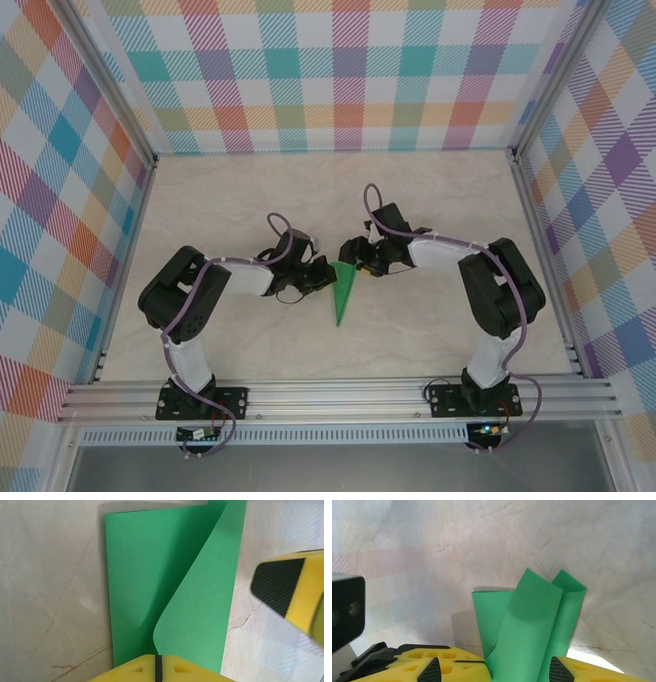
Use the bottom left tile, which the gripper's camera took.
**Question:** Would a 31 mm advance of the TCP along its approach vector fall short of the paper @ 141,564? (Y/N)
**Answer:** N

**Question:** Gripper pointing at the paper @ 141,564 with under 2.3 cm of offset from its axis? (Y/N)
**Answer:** N

